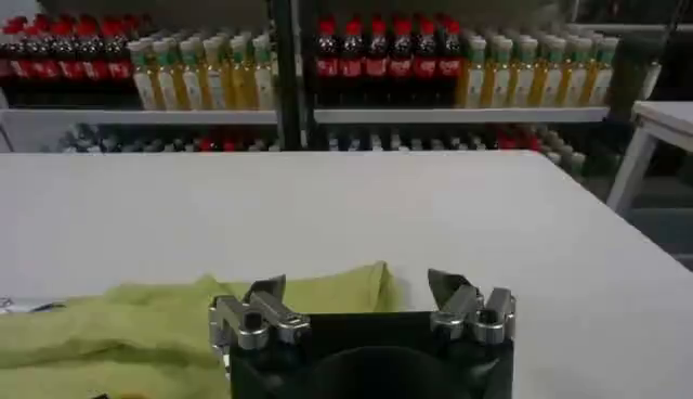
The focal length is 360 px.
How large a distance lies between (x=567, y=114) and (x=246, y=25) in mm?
1100

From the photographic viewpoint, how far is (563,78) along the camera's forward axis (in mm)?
1045

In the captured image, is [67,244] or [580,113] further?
[580,113]

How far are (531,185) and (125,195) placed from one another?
0.572 m

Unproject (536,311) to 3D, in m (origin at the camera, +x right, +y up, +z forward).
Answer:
(0.161, -0.091, 0.308)

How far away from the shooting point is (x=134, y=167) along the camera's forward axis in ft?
1.882

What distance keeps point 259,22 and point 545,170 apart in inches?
43.40

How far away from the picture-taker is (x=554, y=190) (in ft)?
1.646

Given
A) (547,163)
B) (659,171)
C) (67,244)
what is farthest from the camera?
(659,171)

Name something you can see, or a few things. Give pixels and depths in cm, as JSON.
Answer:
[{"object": "T-shirt", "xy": [162, 320], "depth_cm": 29.7}, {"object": "bench", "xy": [433, 206], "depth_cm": 46.4}]

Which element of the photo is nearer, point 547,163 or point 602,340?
point 602,340

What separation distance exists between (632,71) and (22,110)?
5.846ft

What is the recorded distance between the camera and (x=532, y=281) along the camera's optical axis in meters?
0.341

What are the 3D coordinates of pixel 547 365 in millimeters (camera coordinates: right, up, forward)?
(145, -117, 262)

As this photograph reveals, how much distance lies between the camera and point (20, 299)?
0.319 meters

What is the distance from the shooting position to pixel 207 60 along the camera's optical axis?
1.050 meters

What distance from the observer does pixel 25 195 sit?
490 mm

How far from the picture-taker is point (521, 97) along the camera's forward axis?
1070 mm
